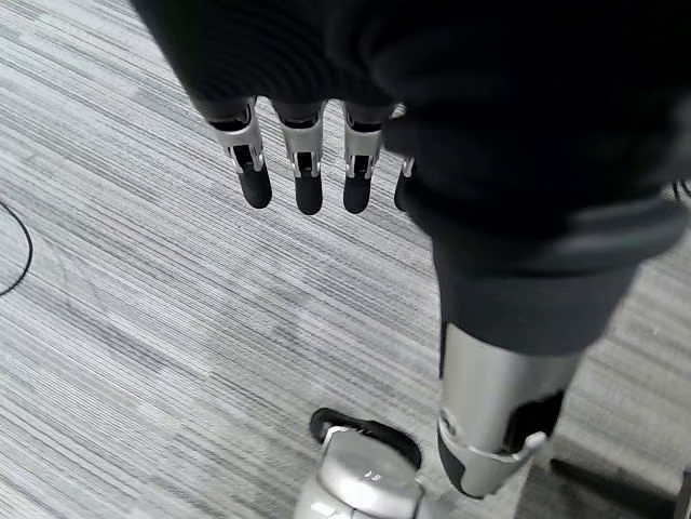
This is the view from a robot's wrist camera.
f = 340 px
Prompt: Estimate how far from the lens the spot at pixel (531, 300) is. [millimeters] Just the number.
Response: 67

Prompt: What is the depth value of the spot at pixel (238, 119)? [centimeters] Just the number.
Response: 12

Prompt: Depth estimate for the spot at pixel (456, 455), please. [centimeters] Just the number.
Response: 12

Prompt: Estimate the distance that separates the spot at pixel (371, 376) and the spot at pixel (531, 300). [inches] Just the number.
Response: 21

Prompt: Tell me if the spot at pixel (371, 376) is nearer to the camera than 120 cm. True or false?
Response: true

